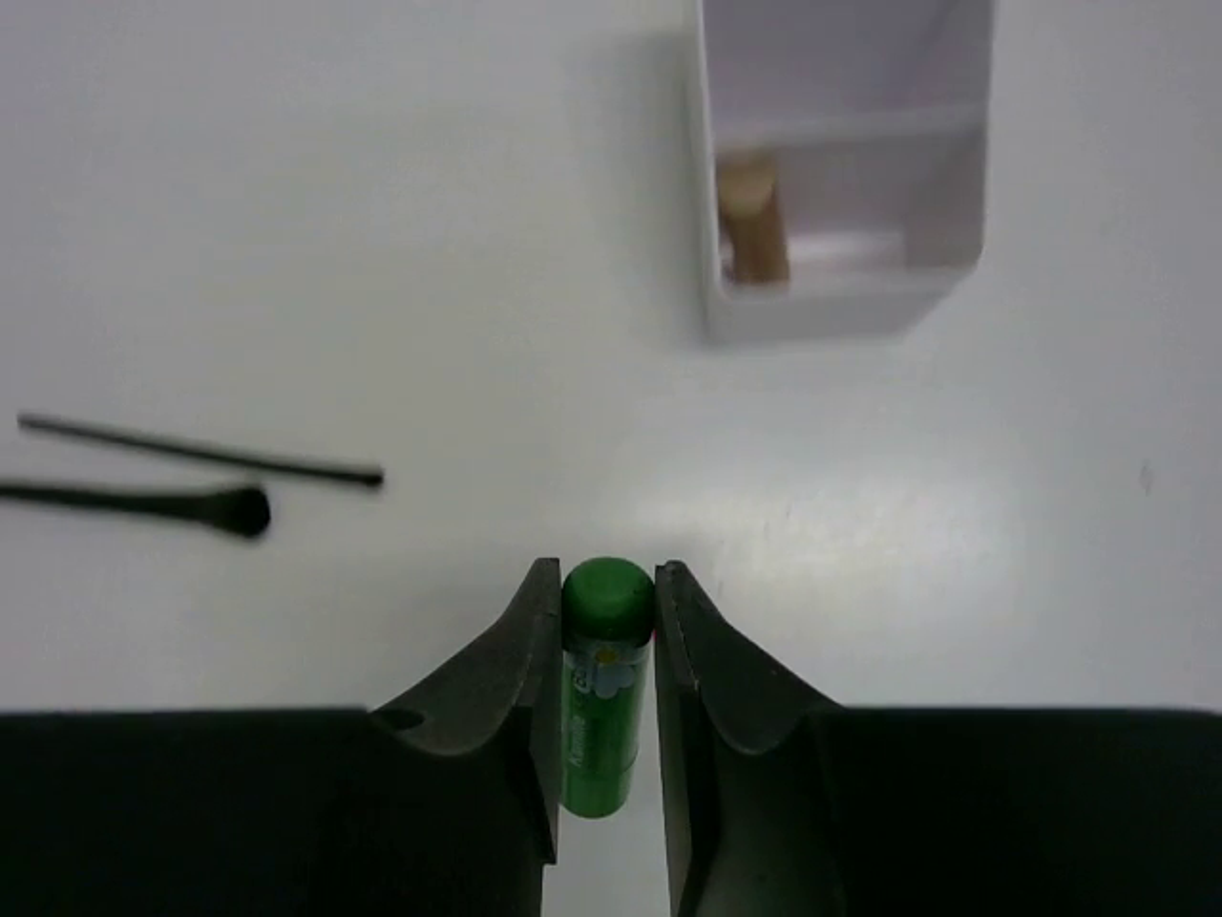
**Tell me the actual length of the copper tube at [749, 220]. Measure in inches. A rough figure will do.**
2

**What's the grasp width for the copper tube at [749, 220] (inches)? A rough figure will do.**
1

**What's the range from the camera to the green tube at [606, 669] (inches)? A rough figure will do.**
5

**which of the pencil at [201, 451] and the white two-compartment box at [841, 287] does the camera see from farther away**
pencil

